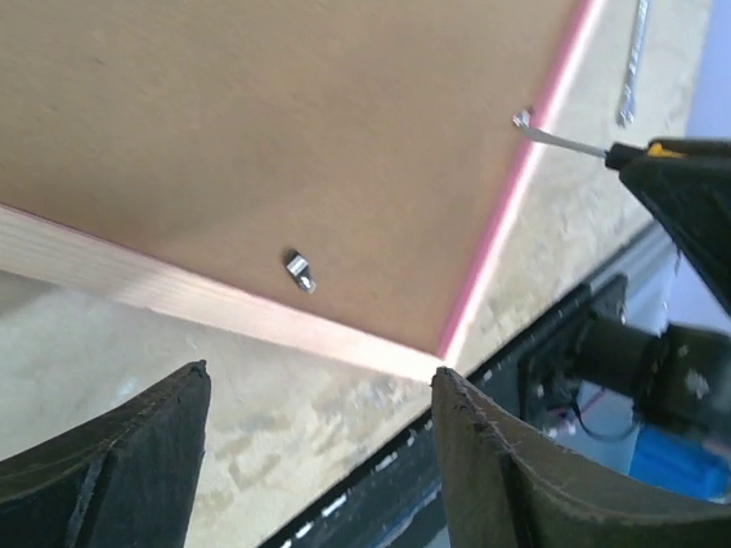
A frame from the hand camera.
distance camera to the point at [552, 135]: 37 centimetres
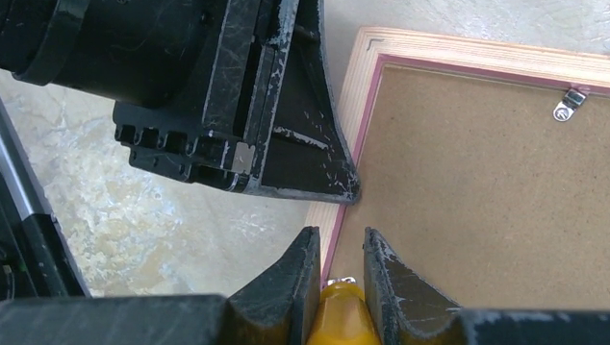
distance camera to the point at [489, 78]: 20 centimetres
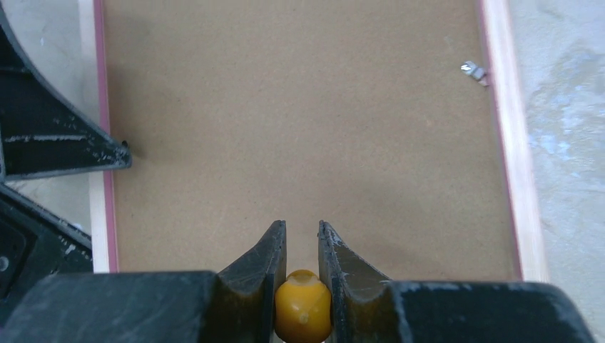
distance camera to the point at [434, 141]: 22 centimetres
